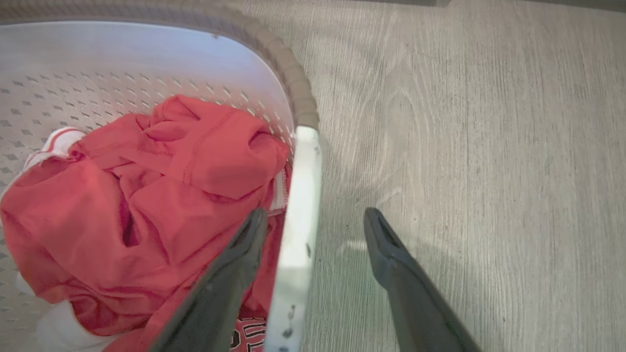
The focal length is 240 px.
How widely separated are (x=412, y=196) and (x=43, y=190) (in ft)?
1.050

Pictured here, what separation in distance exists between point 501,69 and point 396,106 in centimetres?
13.0

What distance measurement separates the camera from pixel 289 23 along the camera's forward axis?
30.0 centimetres

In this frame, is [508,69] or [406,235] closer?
[406,235]

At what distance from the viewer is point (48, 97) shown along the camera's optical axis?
18.4 cm

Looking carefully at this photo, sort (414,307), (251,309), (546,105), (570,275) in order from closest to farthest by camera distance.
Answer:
1. (414,307)
2. (251,309)
3. (570,275)
4. (546,105)

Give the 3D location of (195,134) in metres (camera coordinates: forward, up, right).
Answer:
(0.155, 0.026, -0.074)

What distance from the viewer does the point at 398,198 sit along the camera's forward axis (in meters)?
0.241

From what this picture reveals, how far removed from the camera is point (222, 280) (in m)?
0.074

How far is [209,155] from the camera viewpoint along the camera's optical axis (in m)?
0.151

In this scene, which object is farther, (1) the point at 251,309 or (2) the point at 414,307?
(1) the point at 251,309

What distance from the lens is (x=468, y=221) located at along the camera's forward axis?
0.754 ft

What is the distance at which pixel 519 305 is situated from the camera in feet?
0.682

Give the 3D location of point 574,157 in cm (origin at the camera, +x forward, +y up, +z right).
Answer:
(23.5, 1.8, 27.3)

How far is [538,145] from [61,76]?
433 millimetres

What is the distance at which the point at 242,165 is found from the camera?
0.151m

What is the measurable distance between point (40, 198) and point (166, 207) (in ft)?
0.379

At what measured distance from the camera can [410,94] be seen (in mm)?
266

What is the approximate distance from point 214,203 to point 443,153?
224 mm

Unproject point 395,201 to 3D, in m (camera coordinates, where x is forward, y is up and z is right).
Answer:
(0.241, -0.027, 0.085)

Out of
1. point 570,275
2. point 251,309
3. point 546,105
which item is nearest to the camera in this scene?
point 251,309

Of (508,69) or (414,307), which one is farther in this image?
(508,69)

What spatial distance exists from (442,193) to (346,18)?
23.6 centimetres
